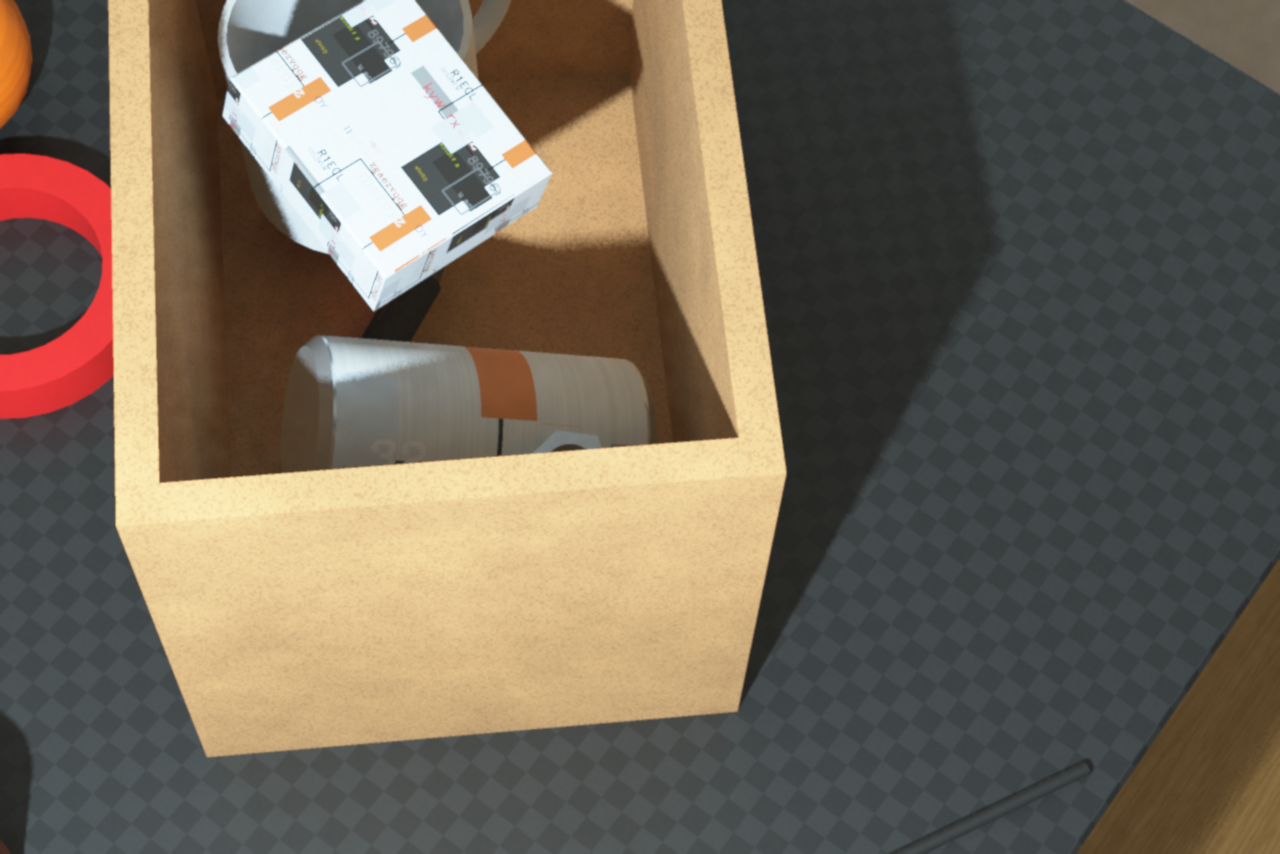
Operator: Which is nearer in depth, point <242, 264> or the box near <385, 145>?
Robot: The closer one is the box near <385, 145>.
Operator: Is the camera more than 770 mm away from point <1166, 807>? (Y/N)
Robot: Y
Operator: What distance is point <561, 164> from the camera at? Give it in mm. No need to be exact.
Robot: I'd estimate 1060 mm.
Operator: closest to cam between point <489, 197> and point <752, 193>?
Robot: Point <489, 197>.
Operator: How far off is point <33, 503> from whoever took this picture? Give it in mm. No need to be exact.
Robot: Looks like 990 mm.
